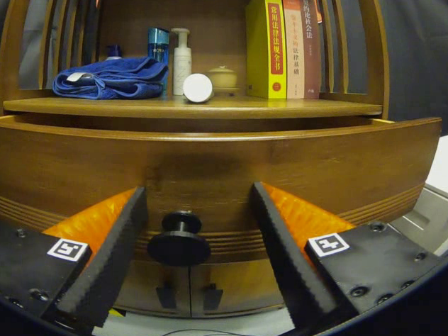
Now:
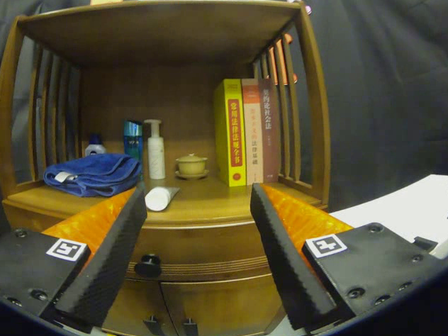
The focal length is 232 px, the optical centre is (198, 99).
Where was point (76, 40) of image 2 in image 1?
out of view
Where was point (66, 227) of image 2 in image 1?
on the gripper
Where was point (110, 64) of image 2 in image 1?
out of view
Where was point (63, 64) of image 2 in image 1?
out of view
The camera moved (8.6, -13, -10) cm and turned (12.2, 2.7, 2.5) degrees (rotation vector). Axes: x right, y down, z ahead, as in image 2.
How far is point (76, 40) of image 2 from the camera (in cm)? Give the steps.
In image 1: out of view, so can't triangulate
Depth by eye ≈ 49.5 cm
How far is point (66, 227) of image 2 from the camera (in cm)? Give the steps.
In image 1: it moves with the camera, so can't triangulate
Depth by eye ≈ 8.1 cm
